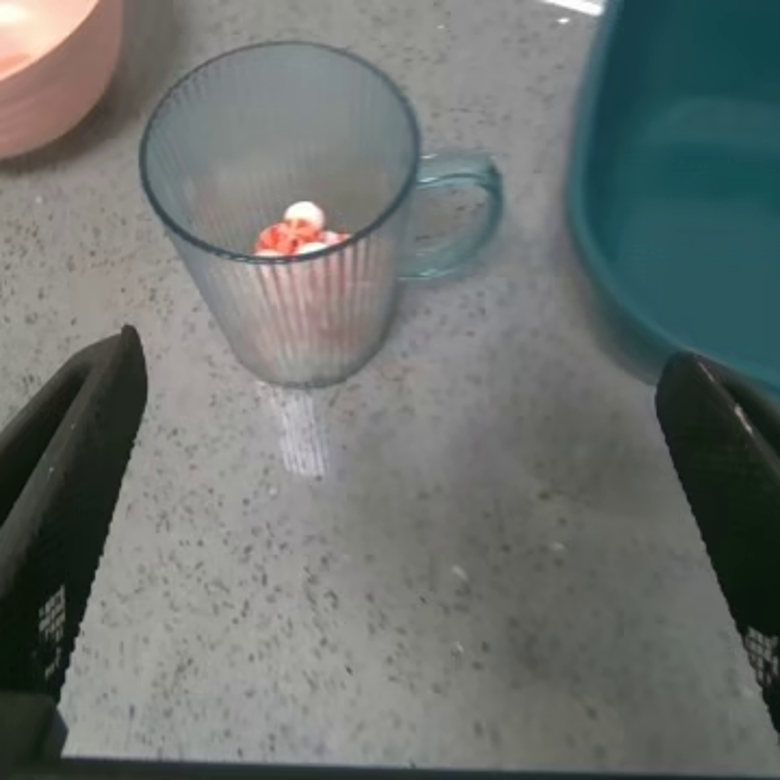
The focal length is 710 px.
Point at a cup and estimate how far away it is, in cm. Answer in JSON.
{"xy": [282, 128], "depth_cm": 25.0}
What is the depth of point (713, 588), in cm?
26.1
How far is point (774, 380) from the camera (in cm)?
21.5
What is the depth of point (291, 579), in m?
0.267
